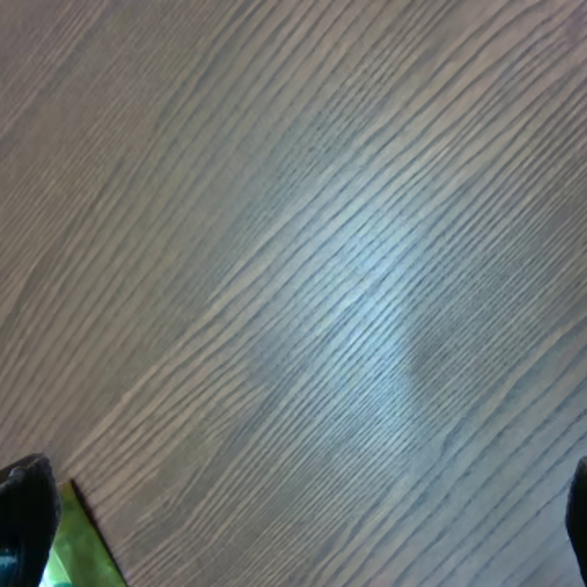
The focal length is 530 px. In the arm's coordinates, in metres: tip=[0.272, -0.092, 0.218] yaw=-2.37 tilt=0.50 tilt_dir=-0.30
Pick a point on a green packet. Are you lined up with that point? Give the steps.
Green packet: at (77, 537)
Spot straight below the gripper: (408, 352)
Gap right in the picture ≈ -0.232 m
Gap up in the picture ≈ -0.141 m
Picture right, in the arm's axes = (cos(yaw), sin(yaw)) = (cos(-2.37), sin(-2.37)) = (-0.717, -0.697)
Picture up, in the arm's axes = (-sin(yaw), cos(yaw)) = (0.697, -0.717)
Move = gap right * picture right + gap up * picture up = -0.232 * (-0.717, -0.697) + (-0.141) * (0.697, -0.717) = (0.068, 0.263) m
Target = tip + move = (0.272, -0.092) + (0.068, 0.263) = (0.340, 0.171) m
Length of the move = sqrt(0.068^2 + 0.263^2) = 0.272 m
Lined up (within 0.02 m)? 0.272 >= 0.02, so no
